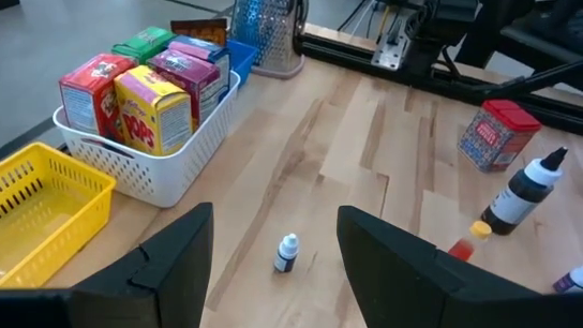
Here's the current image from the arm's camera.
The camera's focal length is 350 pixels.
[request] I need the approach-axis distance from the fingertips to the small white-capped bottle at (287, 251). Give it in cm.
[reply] approx. 17.7 cm
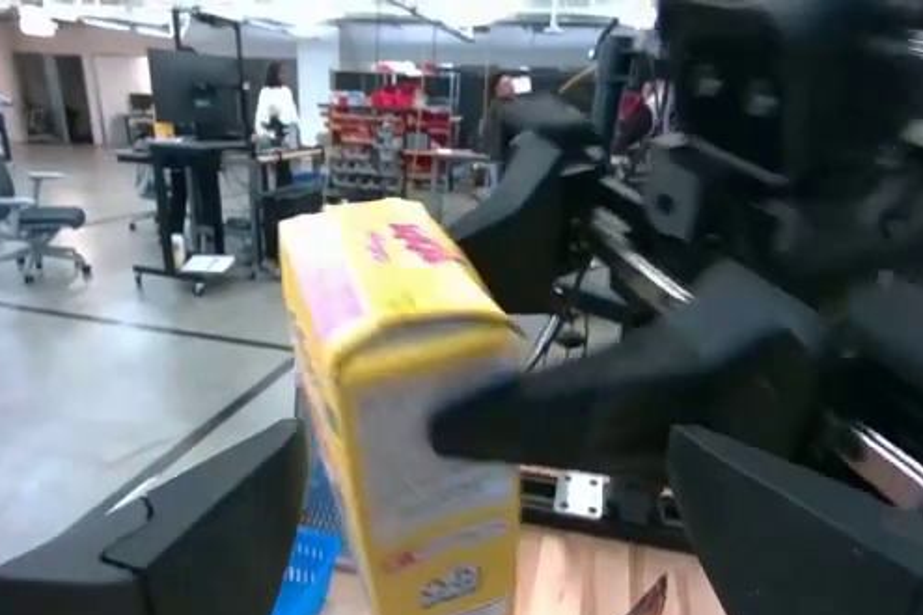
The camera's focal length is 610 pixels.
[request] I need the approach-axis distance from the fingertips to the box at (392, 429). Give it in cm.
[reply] approx. 1.5 cm
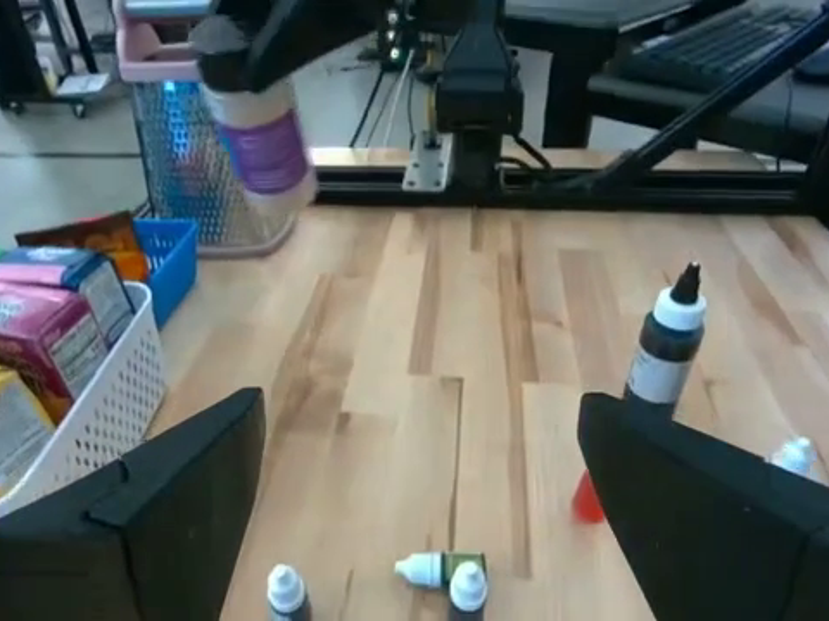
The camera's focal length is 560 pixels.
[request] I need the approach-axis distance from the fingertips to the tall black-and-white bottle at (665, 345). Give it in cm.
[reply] approx. 22.4 cm
